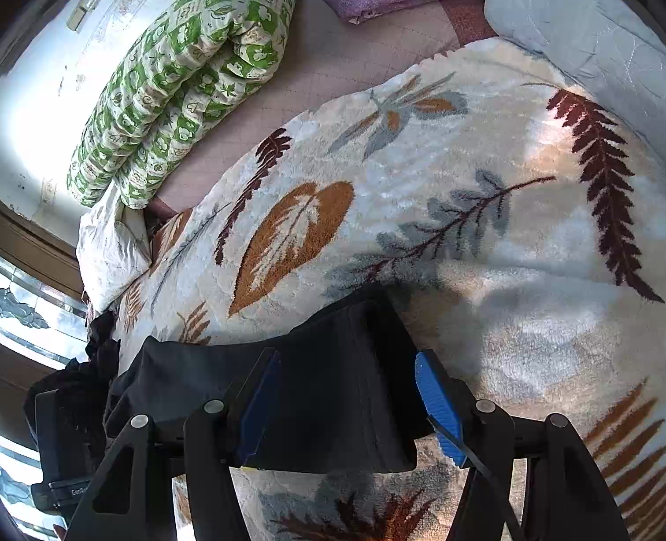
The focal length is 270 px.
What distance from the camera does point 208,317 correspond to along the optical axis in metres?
0.292

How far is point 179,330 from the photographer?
324 mm

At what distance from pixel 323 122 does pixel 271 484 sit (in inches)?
16.10

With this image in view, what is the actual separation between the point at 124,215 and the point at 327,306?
1.941 feet

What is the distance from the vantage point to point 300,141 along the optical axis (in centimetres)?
34.4

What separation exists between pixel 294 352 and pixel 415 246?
0.108 m

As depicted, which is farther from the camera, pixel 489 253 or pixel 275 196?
pixel 275 196

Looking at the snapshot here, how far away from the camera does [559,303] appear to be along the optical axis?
0.108 metres

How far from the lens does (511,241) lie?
0.453ft

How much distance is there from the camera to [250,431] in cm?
7.1

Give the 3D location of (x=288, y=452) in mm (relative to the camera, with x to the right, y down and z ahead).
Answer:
(-31, 118, 145)

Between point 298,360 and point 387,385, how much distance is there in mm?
63

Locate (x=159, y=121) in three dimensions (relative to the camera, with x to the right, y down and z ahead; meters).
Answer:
(-0.271, -0.234, 0.309)

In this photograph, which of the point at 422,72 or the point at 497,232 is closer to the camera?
the point at 497,232

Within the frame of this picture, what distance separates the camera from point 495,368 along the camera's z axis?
0.383 feet

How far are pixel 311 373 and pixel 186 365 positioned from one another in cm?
18.4

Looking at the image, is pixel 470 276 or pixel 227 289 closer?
pixel 470 276

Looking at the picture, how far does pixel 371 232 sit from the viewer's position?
20.5cm

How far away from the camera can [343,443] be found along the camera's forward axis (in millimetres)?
130

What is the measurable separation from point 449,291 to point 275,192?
243 mm

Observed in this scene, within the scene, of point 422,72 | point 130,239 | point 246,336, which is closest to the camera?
point 246,336

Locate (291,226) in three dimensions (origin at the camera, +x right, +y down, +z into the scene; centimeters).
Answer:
(-4.1, -4.4, 26.7)

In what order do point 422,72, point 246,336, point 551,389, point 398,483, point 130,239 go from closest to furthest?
point 551,389, point 398,483, point 246,336, point 422,72, point 130,239
